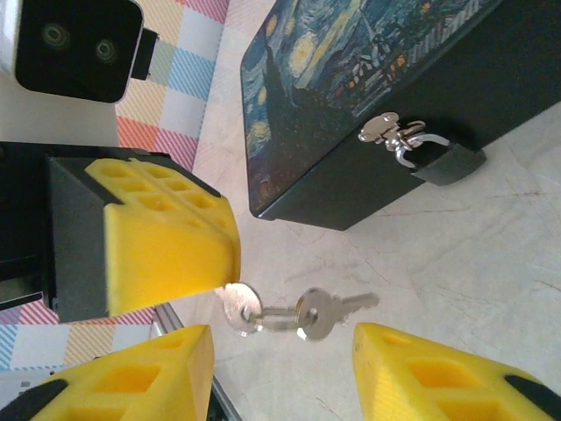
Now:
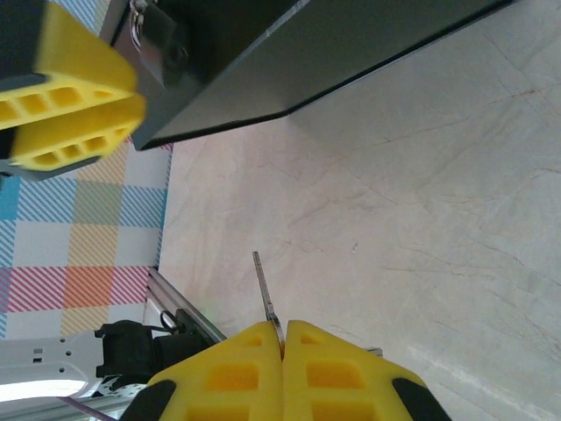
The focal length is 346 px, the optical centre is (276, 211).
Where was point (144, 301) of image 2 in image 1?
[150, 323]
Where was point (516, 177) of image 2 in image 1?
[514, 285]
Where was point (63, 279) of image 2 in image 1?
hidden
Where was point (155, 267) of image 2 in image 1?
hidden
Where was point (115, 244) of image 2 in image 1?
hidden
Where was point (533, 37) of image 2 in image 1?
[541, 134]
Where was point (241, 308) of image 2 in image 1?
[234, 355]
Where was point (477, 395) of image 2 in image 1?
out of view
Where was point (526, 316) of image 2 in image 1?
out of view
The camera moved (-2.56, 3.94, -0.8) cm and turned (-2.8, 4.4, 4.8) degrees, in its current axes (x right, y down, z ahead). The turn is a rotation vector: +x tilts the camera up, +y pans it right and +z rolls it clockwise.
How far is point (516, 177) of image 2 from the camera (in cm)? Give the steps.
Same point in image 1: (514, 285)
Lens distortion: small
With the camera's turn undone = (514, 285) rotated by (2.8, -4.4, -4.8) degrees = (479, 246)
Parallax in y = 246 − 177 = 69 px
Pixels from centre = 246 − 211 = 35 px
Depth = (focal length × move down − pixels from centre × move ahead) ÷ parallax = (346 × 3.94 − 35 × (-0.8)) ÷ 69 = (1363.24 − (-28)) ÷ 69 = 1391.24 ÷ 69 = 20.2 cm
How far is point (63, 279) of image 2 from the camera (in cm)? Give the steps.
Same point in image 1: hidden, so can't triangulate
Depth by eye ≈ 67.9 cm
